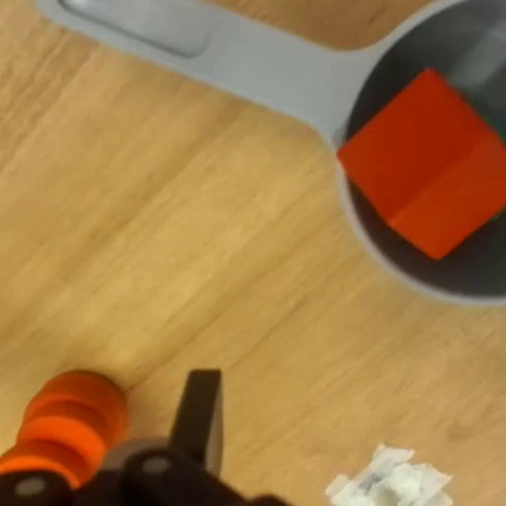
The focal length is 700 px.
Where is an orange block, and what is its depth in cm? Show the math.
Pixel: (425, 159)
Opposite edges: (380, 111), (484, 223)
Size in the image = sqrt((484 - 380)**2 + (223 - 111)**2) = 153 px
Actual size ~ 4.1 cm
Distance from the camera = focal length * actual size / size in the image = 700 * 4.1 / 153 = 18.8 cm
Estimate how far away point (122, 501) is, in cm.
11.1
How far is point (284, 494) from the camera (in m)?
0.307
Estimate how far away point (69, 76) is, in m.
0.240
